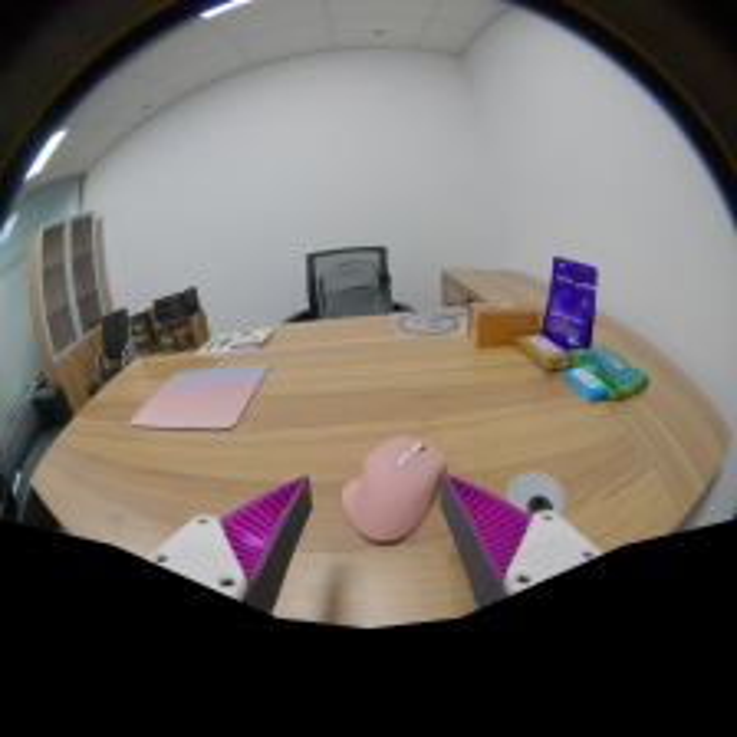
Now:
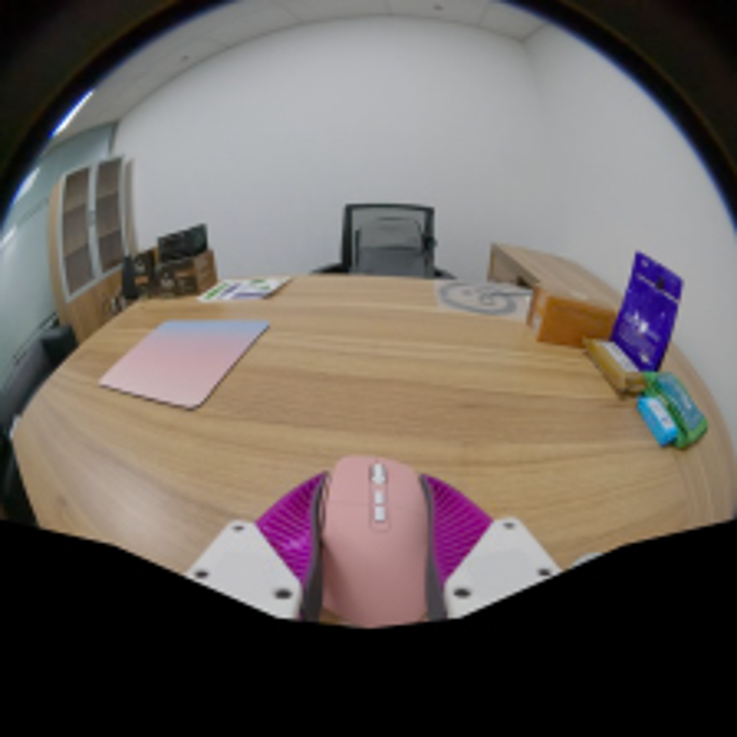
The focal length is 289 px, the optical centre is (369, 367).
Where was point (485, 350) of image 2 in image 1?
[434, 361]
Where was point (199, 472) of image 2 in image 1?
[247, 465]
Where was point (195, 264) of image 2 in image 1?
[192, 322]
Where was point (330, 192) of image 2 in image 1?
[291, 243]
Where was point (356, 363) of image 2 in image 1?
[342, 383]
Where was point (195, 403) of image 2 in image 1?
[231, 424]
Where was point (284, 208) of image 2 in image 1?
[250, 262]
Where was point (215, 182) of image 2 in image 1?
[183, 240]
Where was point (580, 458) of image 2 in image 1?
[511, 417]
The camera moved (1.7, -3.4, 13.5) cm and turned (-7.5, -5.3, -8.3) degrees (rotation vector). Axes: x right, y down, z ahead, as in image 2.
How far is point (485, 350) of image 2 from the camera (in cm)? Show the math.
In image 1: (434, 361)
Lens distortion: too large to triangulate
Estimated depth ≈ 36.5 cm
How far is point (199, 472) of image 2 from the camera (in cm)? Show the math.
In image 1: (247, 465)
Lens distortion: too large to triangulate
Estimated depth ≈ 20.4 cm
